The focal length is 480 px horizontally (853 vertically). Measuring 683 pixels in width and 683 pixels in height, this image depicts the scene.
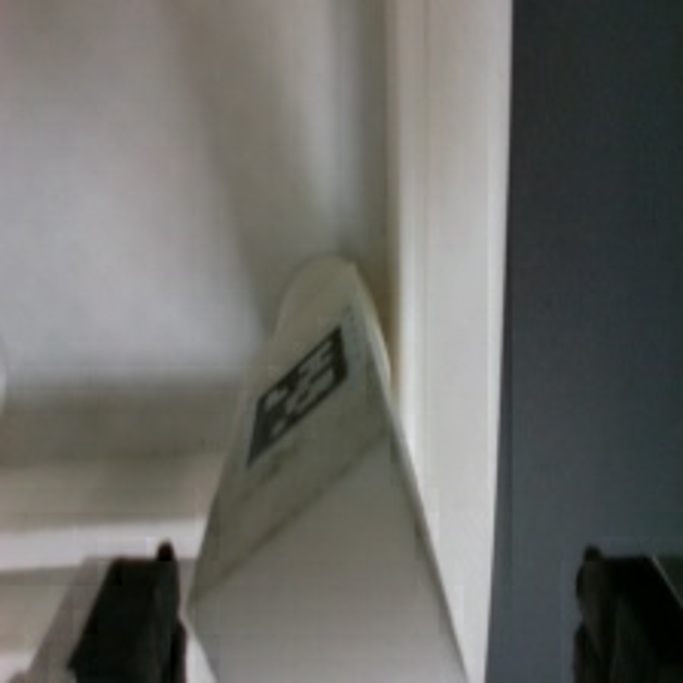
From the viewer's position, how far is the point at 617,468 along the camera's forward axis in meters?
0.169

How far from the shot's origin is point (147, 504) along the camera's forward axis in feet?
0.439

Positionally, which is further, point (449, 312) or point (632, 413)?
point (632, 413)

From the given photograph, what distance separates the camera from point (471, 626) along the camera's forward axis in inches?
5.53

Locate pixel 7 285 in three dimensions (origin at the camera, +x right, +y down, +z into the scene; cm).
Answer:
(-10.1, -0.9, 14.3)

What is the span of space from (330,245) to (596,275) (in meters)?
0.087

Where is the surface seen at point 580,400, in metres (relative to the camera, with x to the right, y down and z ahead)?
(0.079, 0.012, 0.164)

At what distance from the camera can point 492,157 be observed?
11.9cm

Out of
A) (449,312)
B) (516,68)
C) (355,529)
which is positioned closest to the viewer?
(355,529)

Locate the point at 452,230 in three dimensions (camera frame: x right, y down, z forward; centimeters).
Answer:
(2.7, -1.5, 12.2)

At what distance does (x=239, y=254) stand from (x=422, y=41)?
0.065m

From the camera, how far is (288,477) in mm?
72

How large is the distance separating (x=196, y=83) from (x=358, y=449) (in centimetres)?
10.0

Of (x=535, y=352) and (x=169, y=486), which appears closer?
(x=169, y=486)

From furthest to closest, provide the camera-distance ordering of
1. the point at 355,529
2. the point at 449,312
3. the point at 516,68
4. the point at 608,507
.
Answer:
the point at 608,507 → the point at 516,68 → the point at 449,312 → the point at 355,529

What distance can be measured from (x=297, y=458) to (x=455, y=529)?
0.074 m

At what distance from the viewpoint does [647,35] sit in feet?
0.483

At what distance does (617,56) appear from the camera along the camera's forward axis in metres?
0.147

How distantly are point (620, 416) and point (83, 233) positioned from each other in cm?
17.6

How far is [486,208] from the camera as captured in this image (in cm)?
12.1

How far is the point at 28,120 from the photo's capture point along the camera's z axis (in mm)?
137

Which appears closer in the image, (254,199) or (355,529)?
(355,529)
